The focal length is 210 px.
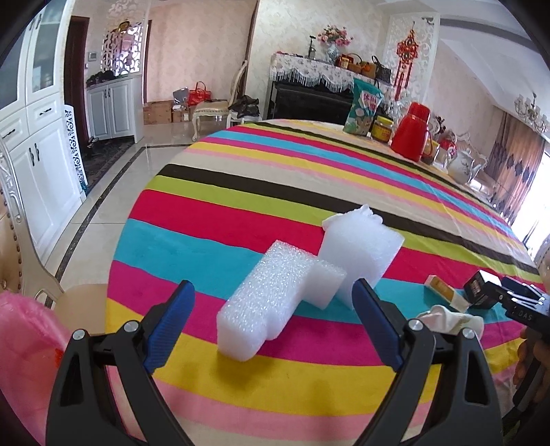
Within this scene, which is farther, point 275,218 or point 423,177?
point 423,177

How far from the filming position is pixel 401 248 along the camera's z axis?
0.268 m

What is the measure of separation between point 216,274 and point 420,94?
271.6 centimetres

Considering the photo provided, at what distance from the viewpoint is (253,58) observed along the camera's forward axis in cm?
194.2

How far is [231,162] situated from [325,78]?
2282 mm

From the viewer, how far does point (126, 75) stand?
1.791 meters

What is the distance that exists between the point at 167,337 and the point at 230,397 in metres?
0.082

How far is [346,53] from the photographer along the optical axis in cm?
188.1

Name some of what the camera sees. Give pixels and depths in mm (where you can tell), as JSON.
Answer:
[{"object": "striped tablecloth", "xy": [206, 213], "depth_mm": 260}, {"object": "chair", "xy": [21, 268]}, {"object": "pink plastic bag", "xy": [28, 329]}]

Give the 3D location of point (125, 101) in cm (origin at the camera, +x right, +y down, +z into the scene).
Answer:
(-195.0, -163.7, 190.2)

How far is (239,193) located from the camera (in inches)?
12.00

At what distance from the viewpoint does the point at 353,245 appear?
0.161 metres

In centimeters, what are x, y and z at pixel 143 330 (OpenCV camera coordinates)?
(-5.3, 4.3, 6.7)

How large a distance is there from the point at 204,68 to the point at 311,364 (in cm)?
418.2

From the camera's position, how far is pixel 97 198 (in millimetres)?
1378

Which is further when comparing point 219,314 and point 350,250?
point 350,250

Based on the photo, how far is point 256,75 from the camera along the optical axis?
2079 millimetres

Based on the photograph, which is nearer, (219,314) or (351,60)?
(219,314)
